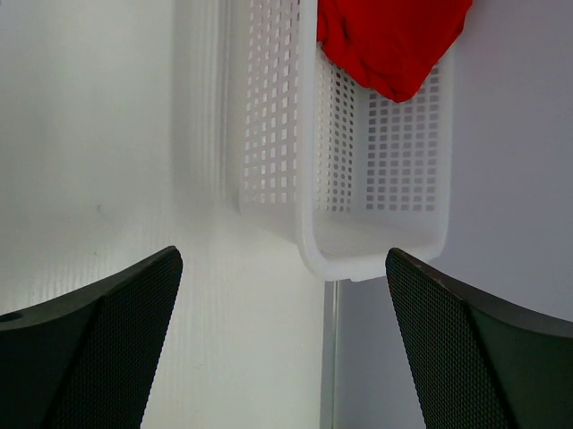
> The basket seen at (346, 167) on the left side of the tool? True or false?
false
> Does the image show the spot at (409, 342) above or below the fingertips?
below
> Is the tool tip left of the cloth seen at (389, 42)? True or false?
true
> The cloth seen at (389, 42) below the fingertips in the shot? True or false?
false
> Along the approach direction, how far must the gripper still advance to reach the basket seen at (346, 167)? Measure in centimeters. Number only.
22.3
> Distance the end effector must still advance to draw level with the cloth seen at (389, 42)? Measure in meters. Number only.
0.292
